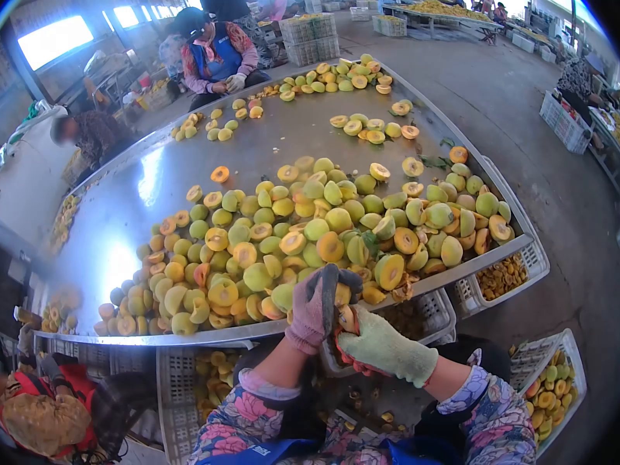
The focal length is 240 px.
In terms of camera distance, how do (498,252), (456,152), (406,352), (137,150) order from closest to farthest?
(406,352) → (498,252) → (456,152) → (137,150)

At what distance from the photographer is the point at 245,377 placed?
30.0cm

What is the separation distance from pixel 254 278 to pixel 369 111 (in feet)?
2.265

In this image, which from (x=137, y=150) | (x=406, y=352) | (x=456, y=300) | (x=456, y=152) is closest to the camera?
(x=406, y=352)

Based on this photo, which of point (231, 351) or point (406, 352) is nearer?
point (406, 352)

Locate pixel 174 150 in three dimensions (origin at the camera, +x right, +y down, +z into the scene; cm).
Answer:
(-60.8, -37.2, 89.6)

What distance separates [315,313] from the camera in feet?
0.951

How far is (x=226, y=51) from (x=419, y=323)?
5.259 ft

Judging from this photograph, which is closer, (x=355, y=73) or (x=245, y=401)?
(x=245, y=401)

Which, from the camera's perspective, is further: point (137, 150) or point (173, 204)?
point (137, 150)

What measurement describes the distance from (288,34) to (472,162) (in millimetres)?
2302

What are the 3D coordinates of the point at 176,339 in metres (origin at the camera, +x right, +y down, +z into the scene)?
(-0.287, 0.234, 0.420)

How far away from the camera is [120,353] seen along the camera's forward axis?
0.667m

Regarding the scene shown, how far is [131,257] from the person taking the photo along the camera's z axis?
2.020ft

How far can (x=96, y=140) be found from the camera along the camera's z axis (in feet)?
3.311

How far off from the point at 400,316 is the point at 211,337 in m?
0.602

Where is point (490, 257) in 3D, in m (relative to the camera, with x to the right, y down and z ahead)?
(0.365, 0.050, 0.374)

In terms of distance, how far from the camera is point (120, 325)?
1.466 feet

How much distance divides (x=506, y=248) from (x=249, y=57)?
144.7 centimetres

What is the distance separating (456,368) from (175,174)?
3.308 feet

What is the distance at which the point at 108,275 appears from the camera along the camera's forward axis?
1.956ft

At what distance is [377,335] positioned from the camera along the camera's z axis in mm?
281

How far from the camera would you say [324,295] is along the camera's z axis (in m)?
0.296
